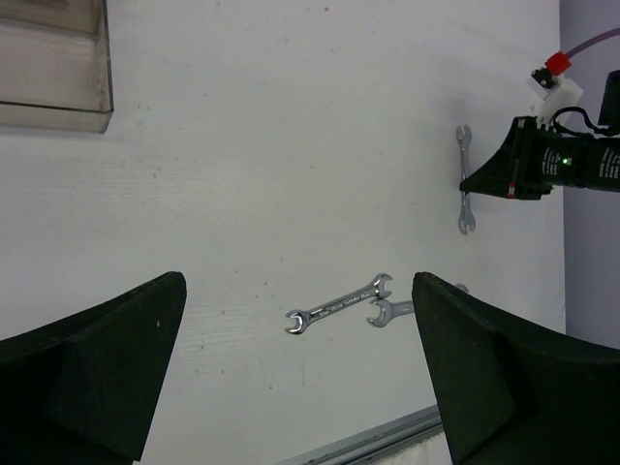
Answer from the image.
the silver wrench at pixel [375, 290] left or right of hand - right
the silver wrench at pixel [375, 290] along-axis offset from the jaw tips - 16 centimetres
